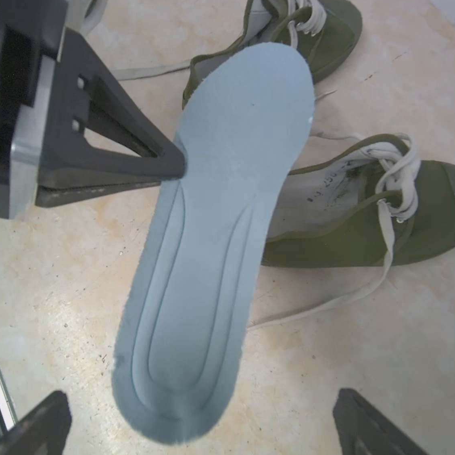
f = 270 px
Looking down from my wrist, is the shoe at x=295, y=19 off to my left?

no

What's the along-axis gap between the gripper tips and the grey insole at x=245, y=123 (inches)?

around 4.3 in

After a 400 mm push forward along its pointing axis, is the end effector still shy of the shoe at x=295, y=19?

no

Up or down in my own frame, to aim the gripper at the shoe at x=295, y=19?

up

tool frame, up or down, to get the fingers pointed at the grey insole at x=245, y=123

up

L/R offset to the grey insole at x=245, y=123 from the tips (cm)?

right: 2.2 cm

